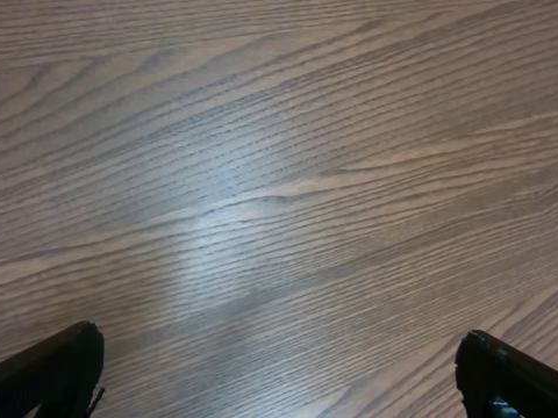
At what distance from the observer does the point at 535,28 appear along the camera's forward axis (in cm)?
39.1

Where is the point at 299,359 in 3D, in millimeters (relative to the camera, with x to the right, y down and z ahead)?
(15, 112, 279)

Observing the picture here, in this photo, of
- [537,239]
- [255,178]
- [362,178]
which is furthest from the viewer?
[537,239]

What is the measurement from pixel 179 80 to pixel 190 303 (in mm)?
162

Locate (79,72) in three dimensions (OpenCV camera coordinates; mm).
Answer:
(-138, -95, 261)

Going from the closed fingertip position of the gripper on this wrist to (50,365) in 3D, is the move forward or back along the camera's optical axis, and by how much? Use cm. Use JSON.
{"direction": "back", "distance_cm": 2.0}

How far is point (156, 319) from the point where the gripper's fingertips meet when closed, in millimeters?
185

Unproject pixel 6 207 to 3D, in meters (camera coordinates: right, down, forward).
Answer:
(-0.173, -0.001, 0.239)

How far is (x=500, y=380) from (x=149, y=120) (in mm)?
258

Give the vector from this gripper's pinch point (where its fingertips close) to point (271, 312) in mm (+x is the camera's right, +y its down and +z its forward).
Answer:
(-6, 42, 183)

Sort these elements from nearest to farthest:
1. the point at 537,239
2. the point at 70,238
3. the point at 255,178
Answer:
the point at 70,238, the point at 255,178, the point at 537,239

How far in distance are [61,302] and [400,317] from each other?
0.25 meters

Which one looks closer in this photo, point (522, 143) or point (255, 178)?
point (255, 178)

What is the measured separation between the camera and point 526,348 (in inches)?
13.26

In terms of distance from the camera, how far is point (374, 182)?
315 millimetres

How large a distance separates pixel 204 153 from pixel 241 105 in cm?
4.9

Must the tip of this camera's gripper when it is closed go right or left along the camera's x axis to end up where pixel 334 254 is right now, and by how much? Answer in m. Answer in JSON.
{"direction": "right", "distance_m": 0.043}

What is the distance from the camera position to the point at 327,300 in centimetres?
29.1

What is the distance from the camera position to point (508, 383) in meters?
0.07

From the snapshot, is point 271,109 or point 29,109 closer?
point 29,109

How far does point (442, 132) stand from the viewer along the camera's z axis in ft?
1.12

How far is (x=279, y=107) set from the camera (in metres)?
0.30

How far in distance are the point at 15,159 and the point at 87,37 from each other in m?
0.10

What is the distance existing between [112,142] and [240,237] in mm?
111

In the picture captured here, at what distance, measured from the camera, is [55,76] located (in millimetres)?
257

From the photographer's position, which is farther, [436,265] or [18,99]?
[436,265]

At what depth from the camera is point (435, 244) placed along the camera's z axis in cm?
32.4
